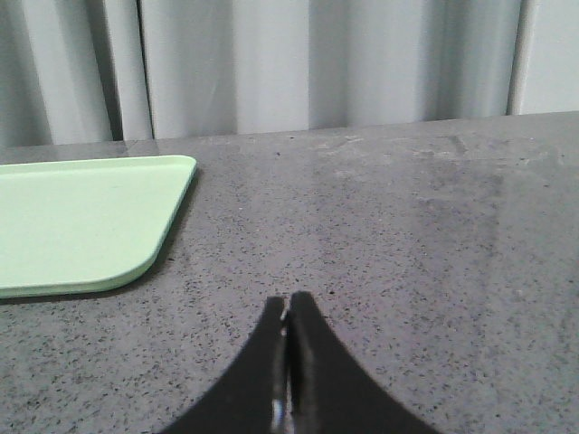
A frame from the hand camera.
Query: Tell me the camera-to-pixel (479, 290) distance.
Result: The camera is 27.5 centimetres from pixel (479, 290).
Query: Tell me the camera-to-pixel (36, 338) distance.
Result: The camera is 25.5 centimetres from pixel (36, 338).
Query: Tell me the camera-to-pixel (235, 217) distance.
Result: The camera is 39.1 centimetres from pixel (235, 217).
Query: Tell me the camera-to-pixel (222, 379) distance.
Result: The camera is 7.6 centimetres from pixel (222, 379).
